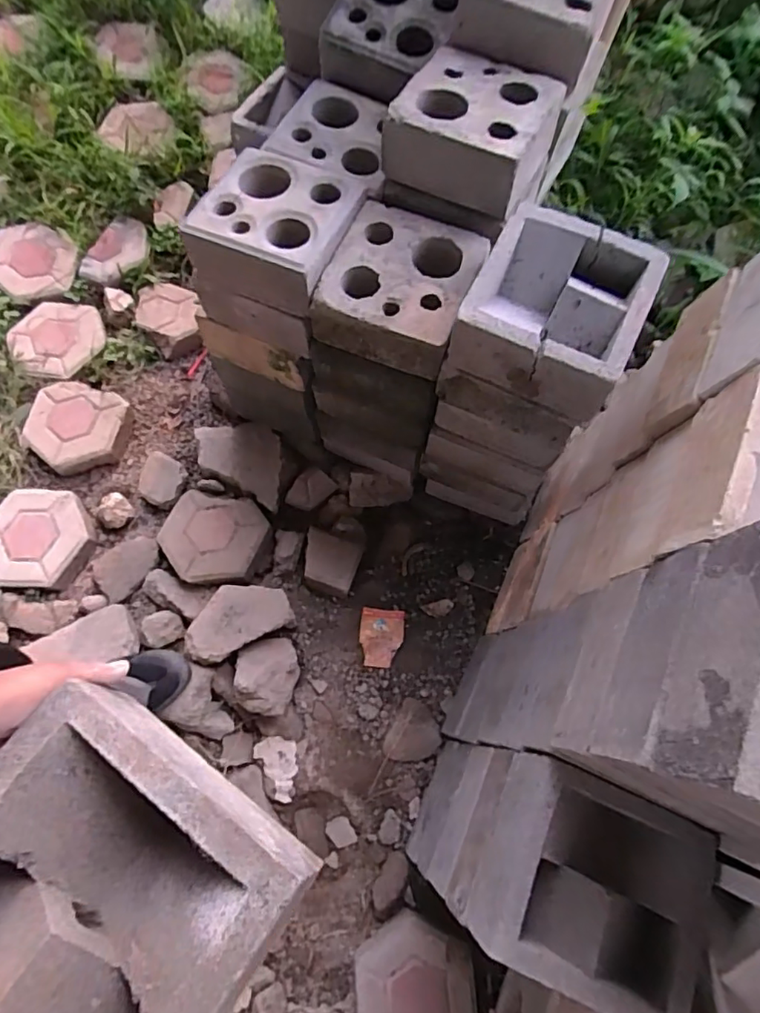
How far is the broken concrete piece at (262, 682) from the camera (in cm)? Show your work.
Opposite edges: (268, 638), (268, 717)
Physical span ~ 14.8 cm
Span in the image = 717 - 638 = 79 px
Focal length ~ 570 px
Depth = focal length * physical span / span in the image = 570 * 14.8 / 79 = 106.8 cm
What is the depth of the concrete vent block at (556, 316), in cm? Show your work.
Opposite edges: (598, 225), (514, 395)
Physical span ~ 24.3 cm
Span in the image = sqrt((598 - 514)**2 + (395 - 225)**2) = 190 px
Depth = focal length * physical span / span in the image = 570 * 24.3 / 190 = 72.9 cm
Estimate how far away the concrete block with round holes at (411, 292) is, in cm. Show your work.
Opposite edges: (427, 218), (368, 360)
Physical span ~ 22.5 cm
Span in the image = sqrt((427 - 368)**2 + (360 - 218)**2) = 154 px
Depth = focal length * physical span / span in the image = 570 * 22.5 / 154 = 83.3 cm
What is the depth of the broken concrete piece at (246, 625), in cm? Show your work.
Opposite edges: (185, 649), (288, 598)
Physical span ~ 22.1 cm
Span in the image = sqrt((288 - 185)**2 + (649 - 598)**2) = 115 px
Depth = focal length * physical span / span in the image = 570 * 22.1 / 115 = 109.5 cm
